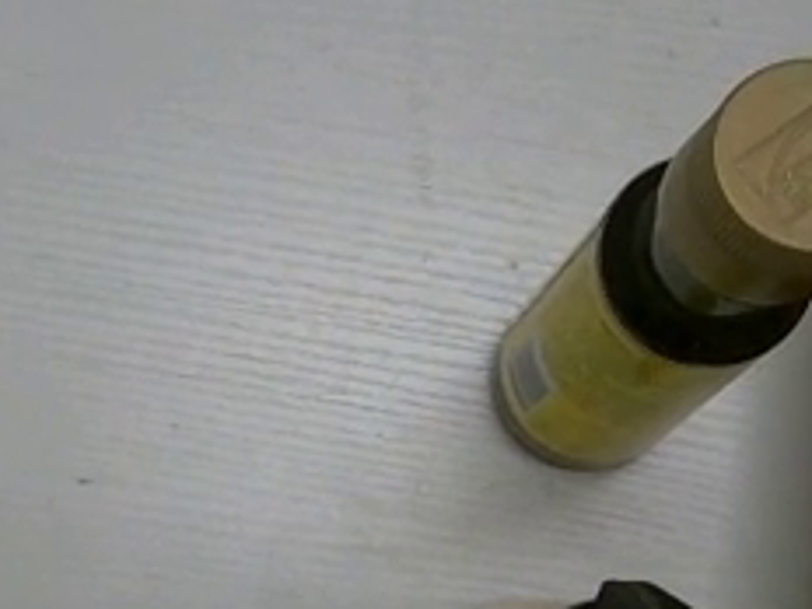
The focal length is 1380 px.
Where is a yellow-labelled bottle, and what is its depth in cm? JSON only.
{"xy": [708, 257], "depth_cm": 19.6}
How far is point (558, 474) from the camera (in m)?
0.33
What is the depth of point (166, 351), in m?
0.34
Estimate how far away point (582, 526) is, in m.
0.33
